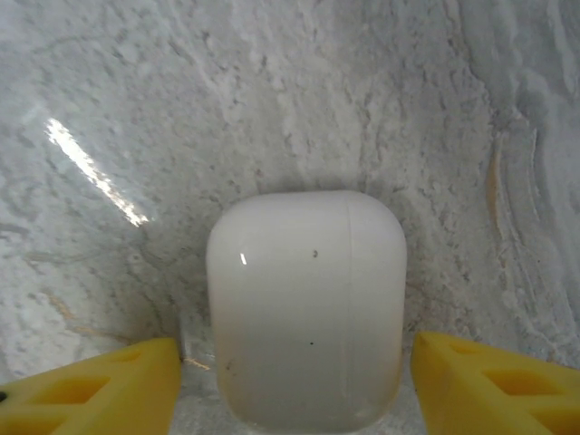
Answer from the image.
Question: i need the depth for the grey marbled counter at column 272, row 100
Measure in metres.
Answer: 0.083 metres

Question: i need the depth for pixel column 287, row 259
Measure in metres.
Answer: 0.072 metres

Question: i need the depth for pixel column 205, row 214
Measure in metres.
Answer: 0.089 metres

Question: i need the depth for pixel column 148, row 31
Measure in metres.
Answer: 0.078 metres

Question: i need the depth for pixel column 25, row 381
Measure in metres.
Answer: 0.069 metres

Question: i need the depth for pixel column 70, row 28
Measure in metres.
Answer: 0.077 metres

